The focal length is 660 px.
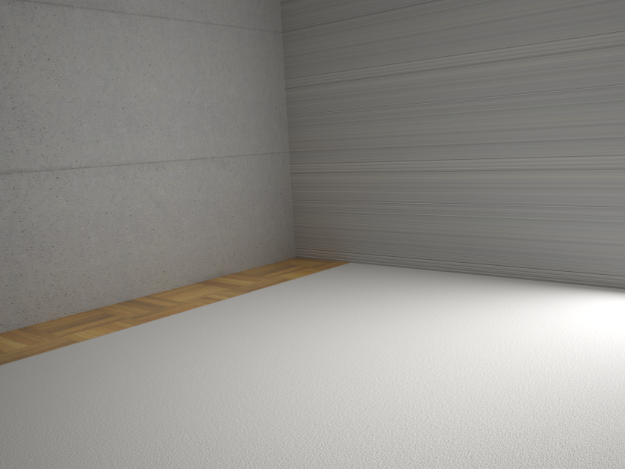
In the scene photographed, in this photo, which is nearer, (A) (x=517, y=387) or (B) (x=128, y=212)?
(A) (x=517, y=387)

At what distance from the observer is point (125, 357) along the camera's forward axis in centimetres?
395

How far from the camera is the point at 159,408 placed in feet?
10.4

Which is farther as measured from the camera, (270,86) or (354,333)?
(270,86)

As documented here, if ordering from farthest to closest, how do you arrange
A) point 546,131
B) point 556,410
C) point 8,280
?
point 546,131 → point 8,280 → point 556,410

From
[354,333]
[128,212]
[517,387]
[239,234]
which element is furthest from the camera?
[239,234]

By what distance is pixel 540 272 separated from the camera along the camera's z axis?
17.0ft

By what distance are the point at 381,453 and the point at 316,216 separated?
4141 millimetres

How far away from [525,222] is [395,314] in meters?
1.46

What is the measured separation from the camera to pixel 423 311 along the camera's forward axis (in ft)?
14.9

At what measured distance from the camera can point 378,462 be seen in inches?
99.7

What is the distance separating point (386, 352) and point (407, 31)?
121 inches

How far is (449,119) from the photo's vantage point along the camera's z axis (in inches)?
216

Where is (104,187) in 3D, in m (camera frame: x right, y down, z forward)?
(-1.62, -0.37, 5.16)

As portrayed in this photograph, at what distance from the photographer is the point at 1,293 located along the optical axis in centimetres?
462

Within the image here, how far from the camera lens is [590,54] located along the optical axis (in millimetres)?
4658

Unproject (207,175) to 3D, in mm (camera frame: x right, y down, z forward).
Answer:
(-948, -528, 5928)

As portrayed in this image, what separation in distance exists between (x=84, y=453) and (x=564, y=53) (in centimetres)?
409

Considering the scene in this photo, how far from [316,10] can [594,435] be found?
15.6 ft

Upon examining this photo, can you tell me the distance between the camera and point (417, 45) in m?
5.56

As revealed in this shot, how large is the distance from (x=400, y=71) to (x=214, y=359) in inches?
124

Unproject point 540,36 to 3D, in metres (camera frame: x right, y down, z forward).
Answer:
(1.73, -1.49, 4.86)

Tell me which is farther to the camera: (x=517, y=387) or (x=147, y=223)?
(x=147, y=223)
